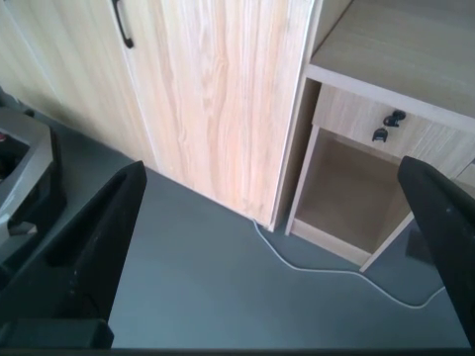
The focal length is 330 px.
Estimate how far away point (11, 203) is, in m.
0.87
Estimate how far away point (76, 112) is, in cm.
108.2
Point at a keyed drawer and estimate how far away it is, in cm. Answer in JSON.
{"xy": [351, 115], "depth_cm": 59.9}
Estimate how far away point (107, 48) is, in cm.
76.9
